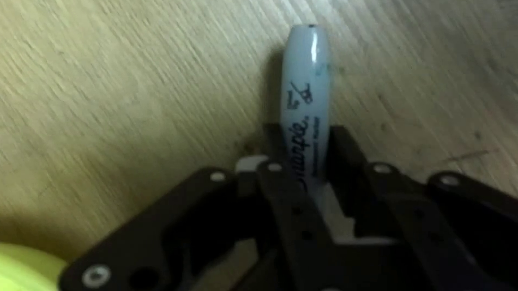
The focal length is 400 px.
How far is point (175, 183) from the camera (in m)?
0.211
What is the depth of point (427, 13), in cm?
19.1
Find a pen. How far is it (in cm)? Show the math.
Pixel: (306, 103)
Opposite edges: (302, 179), (309, 25)
Apparent size = √((309 − 302)² + (179 − 25)²) = 154 px
Physical size ≈ 6.1 cm
Distance from the camera = focal length × physical size / apparent size = 400 × 6.1 / 154 = 15.8 cm
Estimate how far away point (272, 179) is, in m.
0.120
